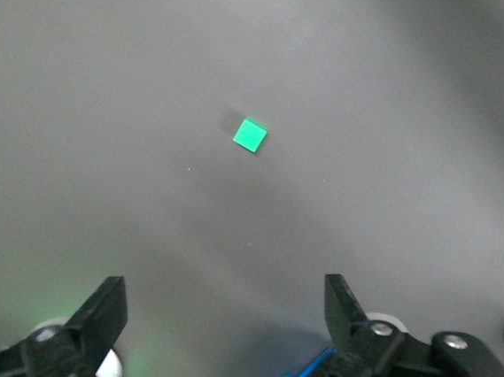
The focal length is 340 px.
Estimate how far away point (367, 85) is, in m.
0.490
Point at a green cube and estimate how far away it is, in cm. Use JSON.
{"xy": [250, 134], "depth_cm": 48.9}
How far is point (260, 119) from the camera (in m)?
0.514
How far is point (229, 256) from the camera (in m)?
0.580
